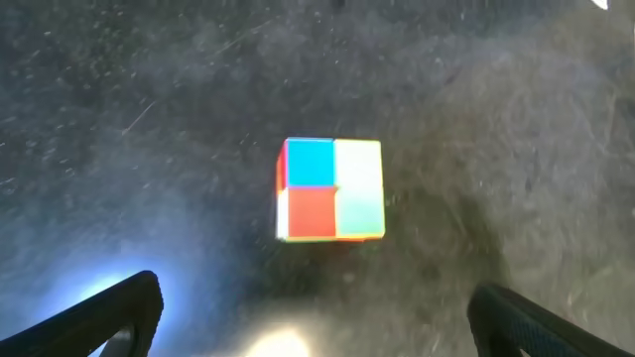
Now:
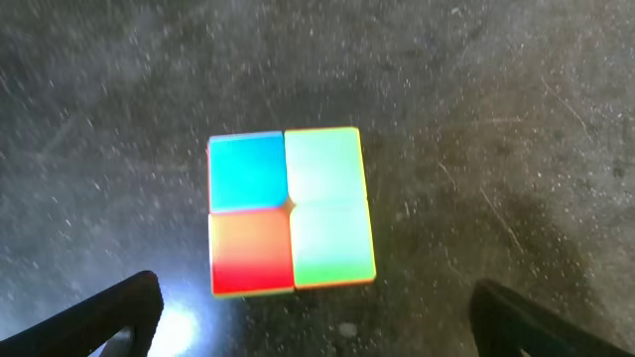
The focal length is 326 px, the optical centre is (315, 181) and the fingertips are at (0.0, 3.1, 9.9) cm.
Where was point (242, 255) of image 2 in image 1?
[306, 215]
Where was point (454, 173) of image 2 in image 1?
[426, 177]
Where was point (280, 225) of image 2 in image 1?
[329, 199]
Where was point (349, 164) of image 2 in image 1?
[373, 165]
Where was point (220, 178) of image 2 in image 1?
[293, 165]
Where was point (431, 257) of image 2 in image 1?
[406, 232]
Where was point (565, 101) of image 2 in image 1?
[502, 136]
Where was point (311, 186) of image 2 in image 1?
[350, 177]
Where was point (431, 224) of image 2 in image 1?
[408, 210]
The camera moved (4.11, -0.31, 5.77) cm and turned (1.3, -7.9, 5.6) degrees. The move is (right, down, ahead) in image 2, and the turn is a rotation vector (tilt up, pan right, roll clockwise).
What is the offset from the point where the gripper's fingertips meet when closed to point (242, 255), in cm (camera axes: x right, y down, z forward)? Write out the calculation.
In image 1: (306, 215)
Lens distortion: small
Without the rotation = (306, 215) rotated by (-1.3, 7.9, -5.6) degrees = (355, 221)
Disparity in x = 355 - 242 = 113 px
Pixels from centre = 355 - 315 = 40 px
Depth = (focal length · move right - pixels from centre · move ahead) / disparity = (326 · 4.11 - 40 · 5.77) / 113 = (1339.86 - 230.8) / 113 = 1109.06 / 113 = 9.8 cm
Right of the camera = (x - centre x) · depth / focal length = (242 - 315) · 9.8 / 326 = -2.2 cm
Down from the camera = (y - centre y) · depth / focal length = (255 - 181) · 9.8 / 326 = 2.2 cm
Offset = (right, down, depth) - fingertips = (-2.2, 2.2, 9.8) - (0.0, 3.1, 9.9) = (-2.2, -0.9, -0.1) cm
Would the fingertips close on that exact spot? maybe
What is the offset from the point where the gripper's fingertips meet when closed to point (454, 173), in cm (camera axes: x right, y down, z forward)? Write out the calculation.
In image 1: (426, 177)
Lens distortion: small
Without the rotation = (426, 177) rotated by (-1.3, 7.9, -5.6) degrees = (478, 171)
Disparity in x = 478 - 454 = 24 px
Pixels from centre = 478 - 315 = 163 px
Depth = (focal length · move right - pixels from centre · move ahead) / disparity = (326 · 4.11 - 163 · 5.77) / 24 = (1339.86 - 940.51) / 24 = 399.35 / 24 = 16.6 cm
Right of the camera = (x - centre x) · depth / focal length = (454 - 315) · 16.6 / 326 = 7.1 cm
Down from the camera = (y - centre y) · depth / focal length = (173 - 181) · 16.6 / 326 = -0.4 cm
Offset = (right, down, depth) - fingertips = (7.1, -0.4, 16.6) - (0.0, 3.1, 9.9) = (7.1, -3.5, 6.7) cm
Would the fingertips close on that exact spot? no
